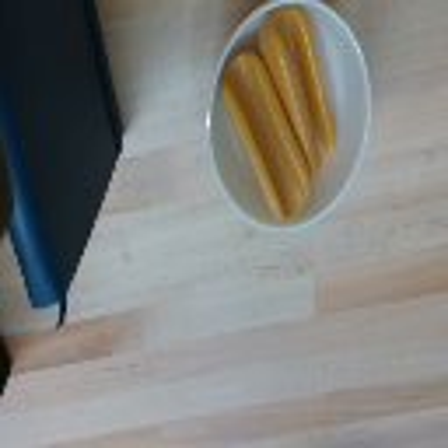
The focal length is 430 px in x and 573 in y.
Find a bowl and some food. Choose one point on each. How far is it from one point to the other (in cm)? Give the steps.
Bowl: at (344, 64), depth ≈ 30.8 cm
Food: at (278, 106), depth ≈ 29.7 cm
Offset across the image ≈ 5.4 cm
Depth offset = 30.8 - 29.7 = 1.1 cm
Distance = sqrt(offset across the image^2 + depth offset^2) = sqrt(5.4^2 + 1.1^2) = 5.5 cm
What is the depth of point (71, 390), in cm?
43.4
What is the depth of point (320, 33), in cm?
31.2
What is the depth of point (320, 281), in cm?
39.1
